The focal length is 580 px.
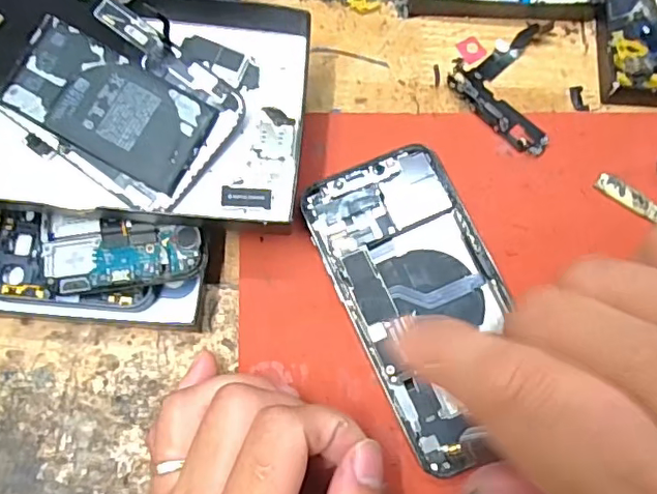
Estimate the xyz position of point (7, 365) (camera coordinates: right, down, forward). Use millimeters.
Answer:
(-142, 53, 255)

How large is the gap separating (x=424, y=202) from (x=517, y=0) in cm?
13.7

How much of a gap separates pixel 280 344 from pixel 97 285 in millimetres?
84

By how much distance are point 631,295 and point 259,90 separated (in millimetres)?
192

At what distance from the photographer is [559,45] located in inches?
12.83

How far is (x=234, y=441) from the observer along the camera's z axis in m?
0.195

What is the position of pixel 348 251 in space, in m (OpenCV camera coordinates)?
(0.009, 0.003, 0.269)

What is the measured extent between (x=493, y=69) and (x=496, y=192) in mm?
73

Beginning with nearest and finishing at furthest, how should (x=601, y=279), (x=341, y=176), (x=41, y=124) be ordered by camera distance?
(x=601, y=279) < (x=41, y=124) < (x=341, y=176)

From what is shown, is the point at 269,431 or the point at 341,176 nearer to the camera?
the point at 269,431

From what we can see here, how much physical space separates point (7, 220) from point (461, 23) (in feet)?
0.826

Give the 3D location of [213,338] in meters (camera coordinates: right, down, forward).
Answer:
(-0.053, 0.043, 0.264)

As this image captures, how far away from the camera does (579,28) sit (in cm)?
32.8

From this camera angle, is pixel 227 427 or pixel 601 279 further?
pixel 227 427

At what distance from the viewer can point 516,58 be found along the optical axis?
32.2cm

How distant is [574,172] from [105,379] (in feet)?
0.814

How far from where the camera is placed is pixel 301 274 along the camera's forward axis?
0.271 metres

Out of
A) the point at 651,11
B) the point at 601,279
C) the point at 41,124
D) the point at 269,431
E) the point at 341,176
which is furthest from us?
the point at 651,11

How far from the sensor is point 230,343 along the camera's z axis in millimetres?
264

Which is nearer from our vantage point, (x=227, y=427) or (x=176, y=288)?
(x=227, y=427)

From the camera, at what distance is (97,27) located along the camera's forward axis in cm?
26.0

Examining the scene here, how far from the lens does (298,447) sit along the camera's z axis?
18.6cm

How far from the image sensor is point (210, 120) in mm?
257
